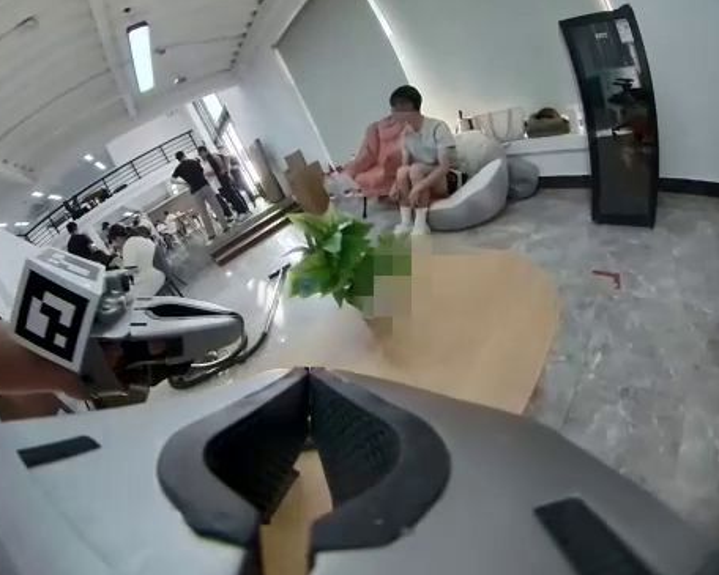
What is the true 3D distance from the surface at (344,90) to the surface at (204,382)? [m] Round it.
roughly 3.20 m
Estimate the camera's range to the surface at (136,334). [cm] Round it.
It's 13 cm away.
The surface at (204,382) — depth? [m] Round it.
Its depth is about 1.26 m.
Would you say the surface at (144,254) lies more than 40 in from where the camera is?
yes
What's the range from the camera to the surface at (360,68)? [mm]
Depth: 1929 mm.
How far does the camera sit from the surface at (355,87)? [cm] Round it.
It's about 214 cm away.
